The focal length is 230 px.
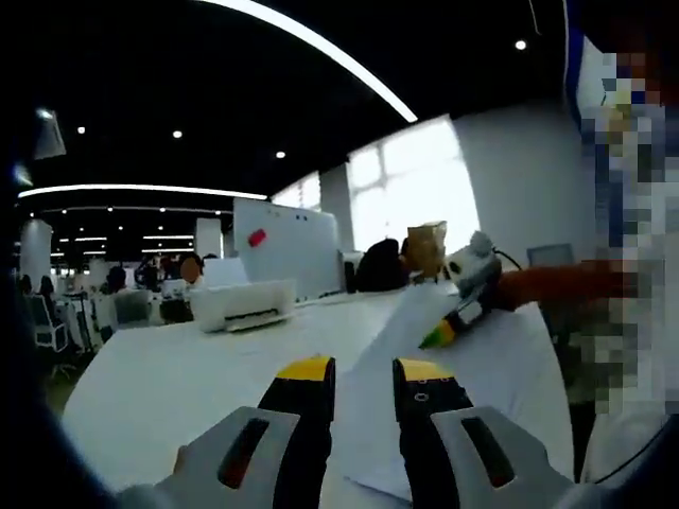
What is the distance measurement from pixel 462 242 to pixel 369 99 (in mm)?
2049

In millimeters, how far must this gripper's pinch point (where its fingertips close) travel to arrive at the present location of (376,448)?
139

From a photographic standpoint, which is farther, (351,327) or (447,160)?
(447,160)

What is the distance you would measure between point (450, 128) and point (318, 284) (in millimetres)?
2443

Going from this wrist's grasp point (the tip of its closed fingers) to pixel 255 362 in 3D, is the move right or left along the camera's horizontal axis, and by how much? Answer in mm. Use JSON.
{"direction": "left", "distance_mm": 215}

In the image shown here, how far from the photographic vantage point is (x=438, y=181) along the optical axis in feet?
8.095

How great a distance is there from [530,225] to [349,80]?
2.490m

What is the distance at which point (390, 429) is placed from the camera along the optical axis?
0.182m

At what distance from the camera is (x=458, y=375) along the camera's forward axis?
0.269 metres

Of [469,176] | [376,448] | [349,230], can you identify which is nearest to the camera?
[376,448]

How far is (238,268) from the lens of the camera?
3.251ft

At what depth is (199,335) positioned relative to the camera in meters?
0.567

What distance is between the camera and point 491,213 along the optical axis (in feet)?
6.851

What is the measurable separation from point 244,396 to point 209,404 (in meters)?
0.060

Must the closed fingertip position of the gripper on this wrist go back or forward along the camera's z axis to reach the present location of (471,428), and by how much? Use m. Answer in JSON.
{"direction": "back", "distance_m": 0.077}

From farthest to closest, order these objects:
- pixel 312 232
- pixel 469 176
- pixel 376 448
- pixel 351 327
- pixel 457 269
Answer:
pixel 469 176 → pixel 312 232 → pixel 351 327 → pixel 457 269 → pixel 376 448

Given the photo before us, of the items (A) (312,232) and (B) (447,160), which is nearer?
(A) (312,232)

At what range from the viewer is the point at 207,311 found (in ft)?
1.973

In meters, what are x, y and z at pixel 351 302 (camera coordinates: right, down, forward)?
(-0.035, 0.230, 1.078)

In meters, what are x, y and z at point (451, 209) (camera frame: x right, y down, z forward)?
(1.062, -0.530, 2.381)

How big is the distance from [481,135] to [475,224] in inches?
43.82

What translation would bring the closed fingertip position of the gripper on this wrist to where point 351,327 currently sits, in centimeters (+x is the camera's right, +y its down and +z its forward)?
(-1.9, 16.3, 52.1)

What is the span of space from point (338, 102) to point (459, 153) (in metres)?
1.592

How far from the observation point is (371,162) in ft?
10.128

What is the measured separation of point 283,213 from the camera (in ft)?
4.463

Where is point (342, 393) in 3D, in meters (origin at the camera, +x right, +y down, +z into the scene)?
(-0.024, 0.195, 0.272)
